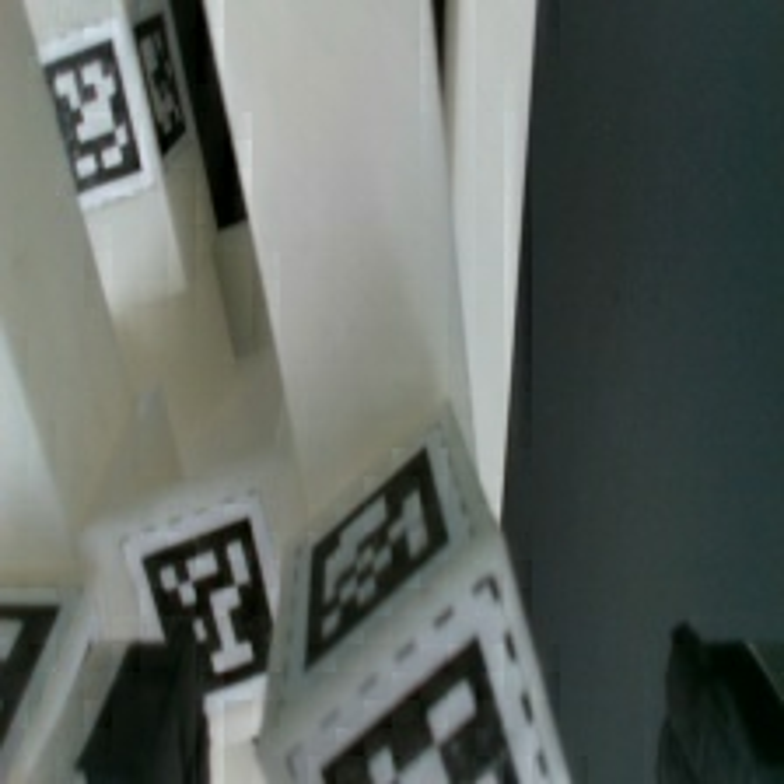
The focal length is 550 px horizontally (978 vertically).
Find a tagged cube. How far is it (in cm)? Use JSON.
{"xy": [404, 652], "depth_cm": 5.9}
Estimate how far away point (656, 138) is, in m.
0.185
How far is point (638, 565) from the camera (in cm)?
22.6
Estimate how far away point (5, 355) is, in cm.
8.3
